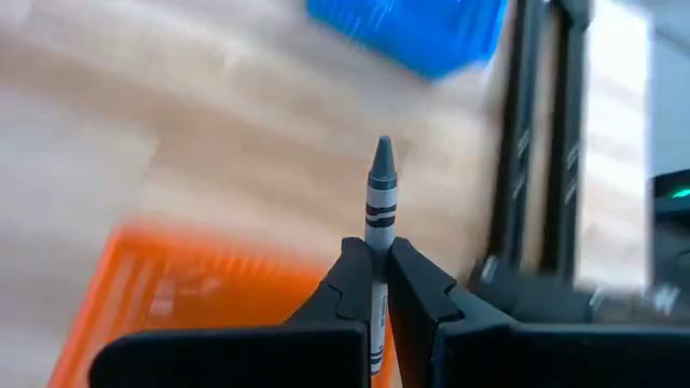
What depth would a depth sensor at the camera report for the grey crayon at (x=377, y=199)? Give it in inches. Tell me briefly. Somewhere near 3.6in.
For the spot at (x=426, y=141) and the spot at (x=106, y=111), how much farther from the camera is the first? Give it in inches. Tell me briefly. About 2.8in further away.
Please report the distance between the lens and the spot at (x=133, y=83). Give it in inches. Tell me briefly. Its depth is about 9.0in.
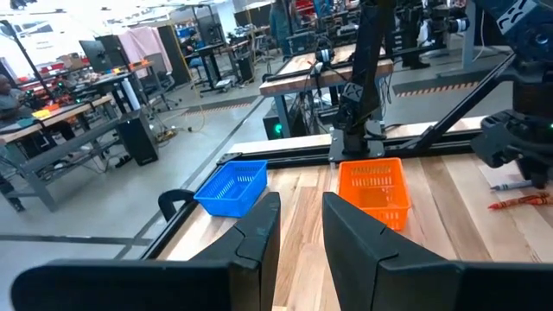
What depth would a depth sensor at the camera report for the blue basket at (x=232, y=187)? Give it in inches. Tell me briefly. Somewhere near 27.1in.
For the spot at (x=190, y=91) and the spot at (x=163, y=199), how much farther from the camera is the first? Give it in inches. Tell me briefly. About 215.8in further away.
Please report the distance between the lens and the spot at (x=14, y=17). Give it in inches. Tell me briefly. Its depth is about 140.4in.
